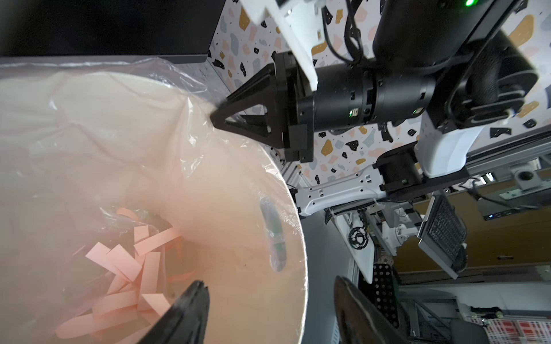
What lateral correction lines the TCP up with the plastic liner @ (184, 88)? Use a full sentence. The lateral shift required before the jaws line up with the plastic liner @ (184, 88) is 7.5 centimetres left.
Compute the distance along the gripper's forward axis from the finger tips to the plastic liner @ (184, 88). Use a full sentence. Along the gripper's pointing direction, the plastic liner @ (184, 88) lies ahead of the fingertips by 11.8 centimetres.
